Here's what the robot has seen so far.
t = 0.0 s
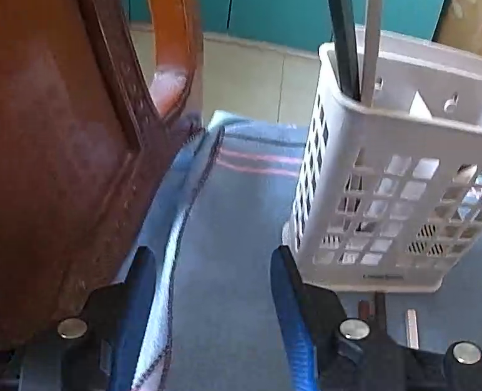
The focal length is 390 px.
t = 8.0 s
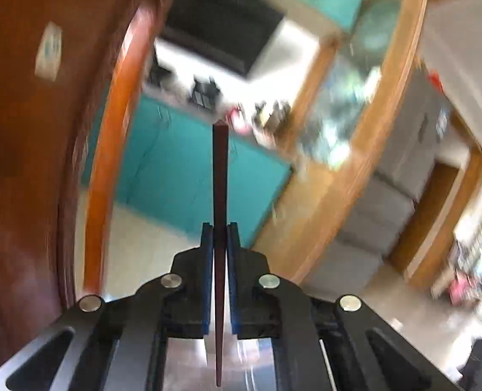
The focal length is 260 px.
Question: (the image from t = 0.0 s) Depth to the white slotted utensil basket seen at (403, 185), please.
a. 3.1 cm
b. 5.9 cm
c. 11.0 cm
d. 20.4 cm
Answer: d

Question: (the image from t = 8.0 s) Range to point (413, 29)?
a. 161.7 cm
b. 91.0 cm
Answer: b

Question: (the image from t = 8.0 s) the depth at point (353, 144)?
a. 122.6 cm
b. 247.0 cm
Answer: a

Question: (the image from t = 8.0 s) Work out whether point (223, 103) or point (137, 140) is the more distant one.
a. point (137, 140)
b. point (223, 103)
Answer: b

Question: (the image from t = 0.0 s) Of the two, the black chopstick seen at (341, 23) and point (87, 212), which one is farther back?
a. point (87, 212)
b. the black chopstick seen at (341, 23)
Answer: a

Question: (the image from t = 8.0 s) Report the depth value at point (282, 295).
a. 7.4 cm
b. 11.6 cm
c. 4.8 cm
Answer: a

